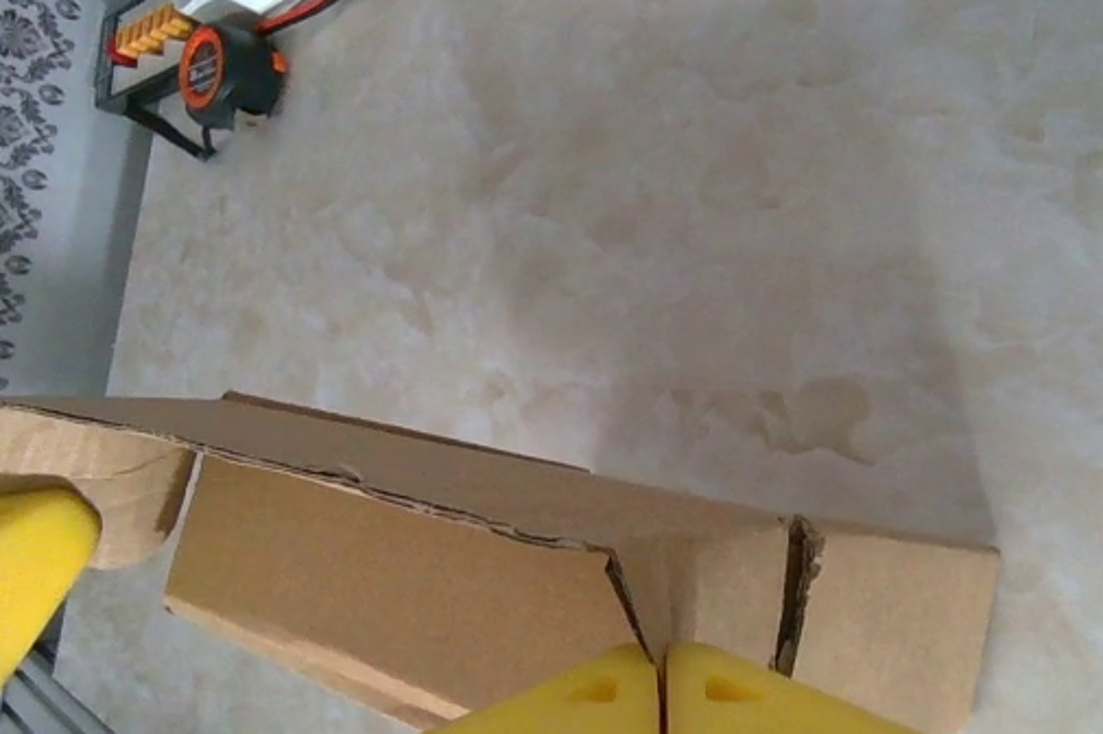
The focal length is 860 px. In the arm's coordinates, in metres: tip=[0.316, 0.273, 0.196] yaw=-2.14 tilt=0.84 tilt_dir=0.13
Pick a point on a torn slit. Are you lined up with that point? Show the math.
Torn slit: at (789, 595)
Spot straight below the gripper: (1041, 572)
Offset right in the image ≈ -0.013 m
Offset up in the image ≈ 0.004 m
Image right, in the arm's axes = (cos(yaw), sin(yaw)) = (cos(-2.14), sin(-2.14)) = (-0.539, -0.842)
Image up, in the arm's axes = (-sin(yaw), cos(yaw)) = (0.842, -0.539)
Move = offset right × image right + offset up × image up = -0.013 × (-0.539, -0.842) + 0.004 × (0.842, -0.539) = (0.010, 0.009) m
Target = tip + move = (0.316, 0.273) + (0.010, 0.009) = (0.326, 0.282) m
Distance to move = √(0.010² + 0.009²) = 0.013 m
Lined up (within 0.02 m)? 0.013 < 0.02, so yes
